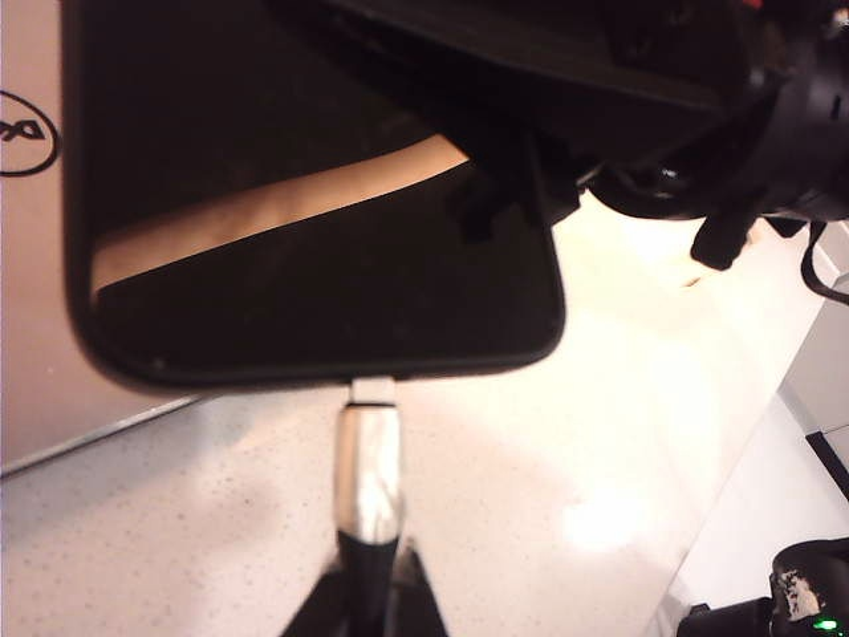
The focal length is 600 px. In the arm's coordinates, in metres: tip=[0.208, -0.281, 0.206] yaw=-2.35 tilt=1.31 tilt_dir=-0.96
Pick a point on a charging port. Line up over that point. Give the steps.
Charging port: pixel (373, 389)
Spot straight below the gripper: below the picture
Error right in the picture ≈ -0.013 m
Error up in the picture ≈ 0.018 m
Picture right, in the arm's axes = (cos(yaw), sin(yaw)) = (cos(-2.35), sin(-2.35)) = (-0.703, -0.711)
Picture up, in the arm's axes = (-sin(yaw), cos(yaw)) = (0.711, -0.703)
Move = error right × picture right + error up × picture up = -0.013 × (-0.703, -0.711) + 0.018 × (0.711, -0.703) = (0.022, -0.003) m
New position = tip + move = (0.208, -0.281) + (0.022, -0.003) = (0.230, -0.284) m
Length of the move = √(0.022² + (-0.003)²) = 0.022 m
Already lined up (within 0.02 m)? 0.022 ≥ 0.02, so no
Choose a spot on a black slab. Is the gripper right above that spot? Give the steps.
Black slab: pixel (319, 199)
Spot straight below the gripper: below the picture
Error right in the picture ≈ -0.030 m
Error up in the picture ≈ 0.042 m
Picture right, in the arm's axes = (cos(yaw), sin(yaw)) = (cos(-2.35), sin(-2.35)) = (-0.703, -0.711)
Picture up, in the arm's axes = (-sin(yaw), cos(yaw)) = (0.711, -0.703)
Move = error right × picture right + error up × picture up = -0.030 × (-0.703, -0.711) + 0.042 × (0.711, -0.703) = (0.051, -0.008) m
New position = tip + move = (0.208, -0.281) + (0.051, -0.008) = (0.259, -0.289) m
Length of the move = √(0.051² + (-0.008)²) = 0.052 m
Lined up (within 0.02 m)? 0.052 ≥ 0.02, so no
